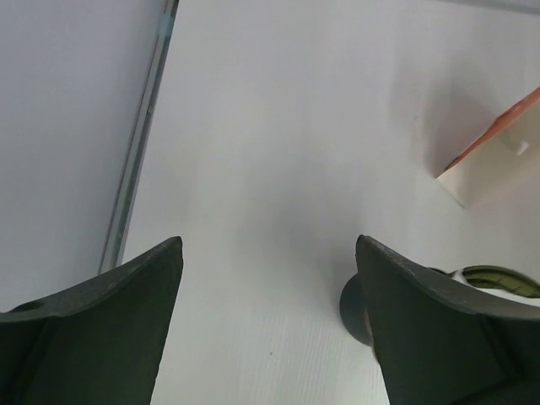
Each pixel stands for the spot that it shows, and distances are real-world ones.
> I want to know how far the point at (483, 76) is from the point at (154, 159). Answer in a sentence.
Taking depth into account, the point at (483, 76) and the point at (154, 159) are 45.1 cm apart.
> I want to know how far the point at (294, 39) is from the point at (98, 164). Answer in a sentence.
Taking depth into account, the point at (294, 39) and the point at (98, 164) are 30.4 cm apart.
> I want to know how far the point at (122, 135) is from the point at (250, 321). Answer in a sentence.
Taking depth into account, the point at (122, 135) and the point at (250, 321) are 28.9 cm apart.
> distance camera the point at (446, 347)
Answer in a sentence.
Seen from the camera, the point at (446, 347) lies at a depth of 7.3 cm.
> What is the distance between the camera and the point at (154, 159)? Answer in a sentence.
The distance from the camera to the point at (154, 159) is 41.6 cm.
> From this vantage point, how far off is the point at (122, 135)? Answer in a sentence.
In camera coordinates, the point at (122, 135) has a depth of 43.3 cm.
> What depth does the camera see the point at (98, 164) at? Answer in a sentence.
The point at (98, 164) has a depth from the camera of 40.4 cm.
